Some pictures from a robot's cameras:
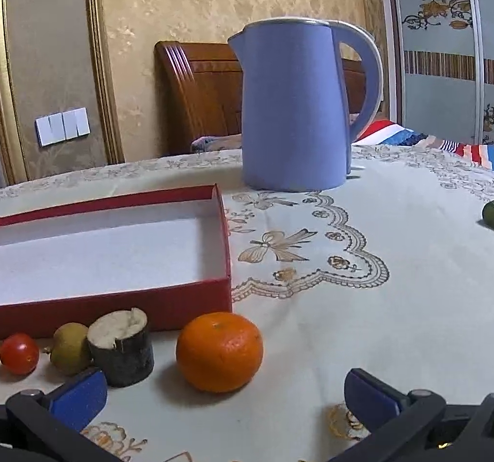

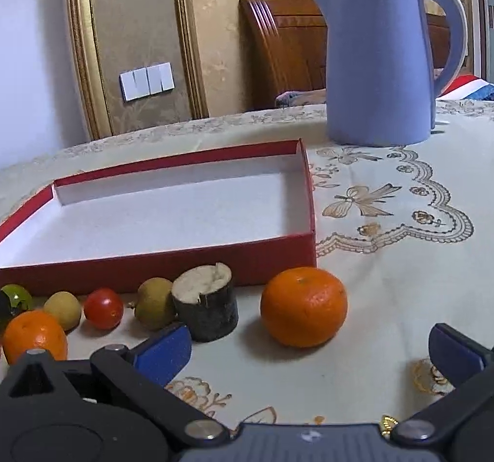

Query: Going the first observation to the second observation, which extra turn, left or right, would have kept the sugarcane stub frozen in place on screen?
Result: right
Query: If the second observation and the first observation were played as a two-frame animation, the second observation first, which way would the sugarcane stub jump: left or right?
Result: left
